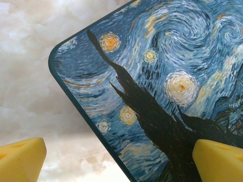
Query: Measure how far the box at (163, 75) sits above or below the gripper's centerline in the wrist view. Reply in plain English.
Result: You need 4 centimeters up.
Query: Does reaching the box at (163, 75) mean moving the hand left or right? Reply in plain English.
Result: Right!
